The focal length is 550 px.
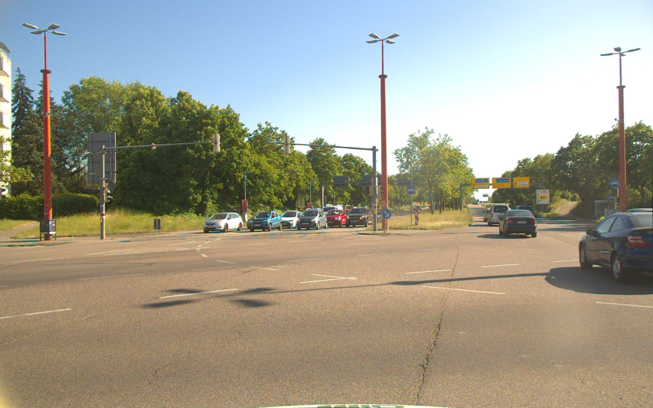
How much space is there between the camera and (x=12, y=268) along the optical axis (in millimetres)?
14952

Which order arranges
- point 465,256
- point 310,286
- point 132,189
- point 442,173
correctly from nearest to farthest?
point 310,286 < point 465,256 < point 132,189 < point 442,173

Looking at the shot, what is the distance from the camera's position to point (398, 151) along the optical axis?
238ft

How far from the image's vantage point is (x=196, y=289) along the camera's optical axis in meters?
10.1

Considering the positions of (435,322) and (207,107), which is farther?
(207,107)

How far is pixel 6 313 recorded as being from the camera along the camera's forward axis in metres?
7.99

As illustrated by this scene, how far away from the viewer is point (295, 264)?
14558 millimetres

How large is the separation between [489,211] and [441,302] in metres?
43.2

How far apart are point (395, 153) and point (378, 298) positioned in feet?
212

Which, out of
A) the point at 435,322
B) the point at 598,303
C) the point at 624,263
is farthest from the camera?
the point at 624,263

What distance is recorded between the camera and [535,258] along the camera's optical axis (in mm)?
16391

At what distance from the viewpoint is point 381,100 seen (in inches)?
1483

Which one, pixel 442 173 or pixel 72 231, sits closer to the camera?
pixel 72 231

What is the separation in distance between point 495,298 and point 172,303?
518cm

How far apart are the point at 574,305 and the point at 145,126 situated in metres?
58.8

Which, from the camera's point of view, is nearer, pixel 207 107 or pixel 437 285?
pixel 437 285

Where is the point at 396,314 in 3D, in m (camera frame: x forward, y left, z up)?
(7.68, -0.90, -1.51)

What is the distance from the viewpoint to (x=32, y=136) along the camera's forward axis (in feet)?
253

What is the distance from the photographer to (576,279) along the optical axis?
1135cm

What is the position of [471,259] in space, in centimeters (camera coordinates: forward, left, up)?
(1574, -400, -162)

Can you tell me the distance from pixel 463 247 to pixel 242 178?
49567 mm

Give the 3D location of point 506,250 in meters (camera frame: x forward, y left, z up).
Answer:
(19.56, -6.22, -1.68)

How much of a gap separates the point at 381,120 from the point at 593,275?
26372 millimetres
